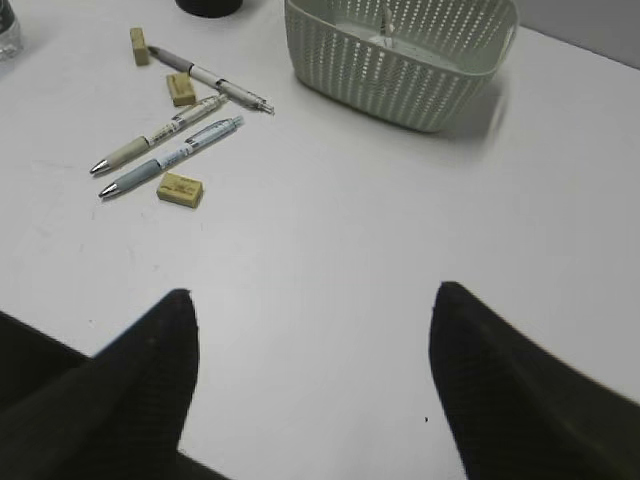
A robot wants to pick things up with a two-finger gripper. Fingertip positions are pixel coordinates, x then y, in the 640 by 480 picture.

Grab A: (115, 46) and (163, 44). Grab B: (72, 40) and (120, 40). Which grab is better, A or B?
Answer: A

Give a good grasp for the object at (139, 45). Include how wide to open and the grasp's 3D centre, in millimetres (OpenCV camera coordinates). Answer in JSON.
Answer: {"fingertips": [[122, 53], [158, 50]], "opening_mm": 34, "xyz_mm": [-182, -169, 496]}

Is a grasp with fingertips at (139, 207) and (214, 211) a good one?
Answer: No

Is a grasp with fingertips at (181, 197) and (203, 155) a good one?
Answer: No

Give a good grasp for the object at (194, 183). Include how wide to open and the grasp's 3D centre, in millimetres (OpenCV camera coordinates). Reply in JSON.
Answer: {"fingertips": [[170, 213], [190, 173]], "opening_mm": 43, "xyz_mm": [-119, -23, 415]}

